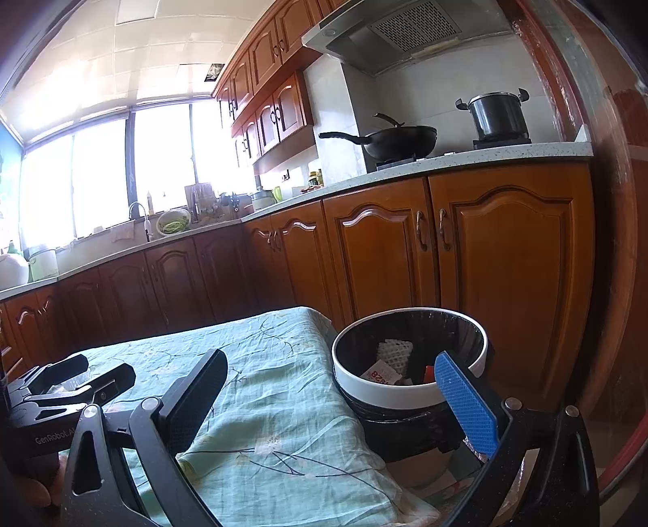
I'm wondering how far the point at 239,156 is from the point at 273,203. In feet, please. Answer in a sentence.
A straight line from the point at 273,203 to the point at 239,156 would be 2.4 feet long.
Depth-wise, the point at 157,242 or the point at 239,156: which comes first? Answer in a sentence.
Weighing the point at 157,242 against the point at 239,156 for camera distance, the nearer is the point at 157,242.
Which is the more faraway one, the point at 267,108 or the point at 231,146? Answer in a sentence.
Between the point at 267,108 and the point at 231,146, the more distant from the lens is the point at 231,146.
For the log: distance between the point at 123,263 and the point at 157,242? In feet, please. Answer in a sentence.
The distance of the point at 123,263 from the point at 157,242 is about 0.9 feet.
what is distance of the point at 525,391 to the camera
In feet, please. Answer in a sentence.
The point at 525,391 appears at a camera distance of 1.6 feet.
